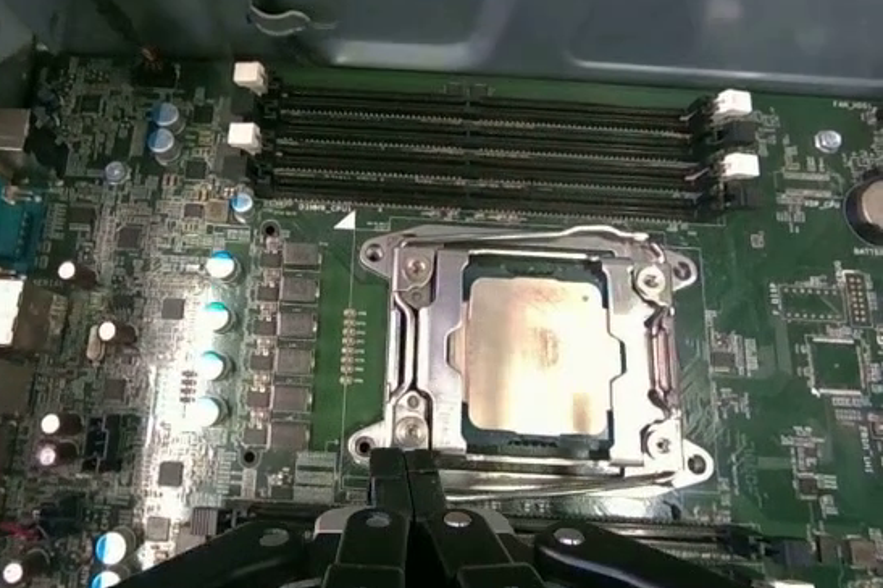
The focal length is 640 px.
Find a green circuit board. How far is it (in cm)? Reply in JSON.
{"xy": [780, 322], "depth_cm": 19.3}
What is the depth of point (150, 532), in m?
0.17
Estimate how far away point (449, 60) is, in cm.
21.0
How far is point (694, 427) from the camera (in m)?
0.18
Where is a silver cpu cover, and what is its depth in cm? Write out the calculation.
Pixel: (533, 338)
Opposite edges: (531, 231), (531, 490)
Span in the image = 490 - 231 = 259 px
Physical span: about 7.4 cm
Distance = focal length * physical span / span in the image = 640 * 7.4 / 259 = 18.3 cm
